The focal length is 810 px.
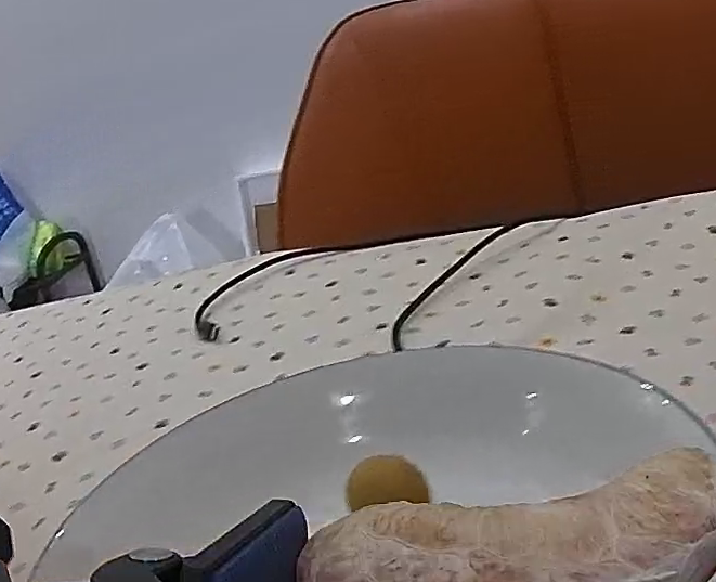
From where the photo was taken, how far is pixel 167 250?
1.749 metres

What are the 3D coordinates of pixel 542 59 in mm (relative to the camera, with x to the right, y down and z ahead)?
(148, -194, 644)

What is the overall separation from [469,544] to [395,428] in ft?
0.557

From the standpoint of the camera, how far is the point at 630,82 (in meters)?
0.624

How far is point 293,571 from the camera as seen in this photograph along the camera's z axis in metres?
0.126

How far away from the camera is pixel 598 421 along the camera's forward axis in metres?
0.246

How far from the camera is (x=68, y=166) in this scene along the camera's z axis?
195.2cm

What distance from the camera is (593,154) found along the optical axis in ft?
2.109

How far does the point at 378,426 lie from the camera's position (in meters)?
0.290

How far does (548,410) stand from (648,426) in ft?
0.133

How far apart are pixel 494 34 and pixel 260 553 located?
1.948 feet

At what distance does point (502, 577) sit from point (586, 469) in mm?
139

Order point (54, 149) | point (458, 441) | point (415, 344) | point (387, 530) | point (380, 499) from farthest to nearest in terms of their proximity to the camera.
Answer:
1. point (54, 149)
2. point (415, 344)
3. point (458, 441)
4. point (380, 499)
5. point (387, 530)

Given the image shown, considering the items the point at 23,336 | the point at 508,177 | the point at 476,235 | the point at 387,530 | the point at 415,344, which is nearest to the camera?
the point at 387,530

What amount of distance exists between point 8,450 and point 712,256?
15.47 inches

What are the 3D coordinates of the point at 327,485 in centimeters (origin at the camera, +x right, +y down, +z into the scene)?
(-1.2, 6.8, 28.2)

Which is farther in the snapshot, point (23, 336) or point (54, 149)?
point (54, 149)

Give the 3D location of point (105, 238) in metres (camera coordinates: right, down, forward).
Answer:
(-0.650, -0.133, 2.006)

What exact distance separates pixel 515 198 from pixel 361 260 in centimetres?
17.8

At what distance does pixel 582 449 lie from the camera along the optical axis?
0.246 m

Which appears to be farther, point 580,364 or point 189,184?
point 189,184

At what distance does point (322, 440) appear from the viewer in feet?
0.954

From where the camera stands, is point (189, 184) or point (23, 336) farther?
point (189, 184)
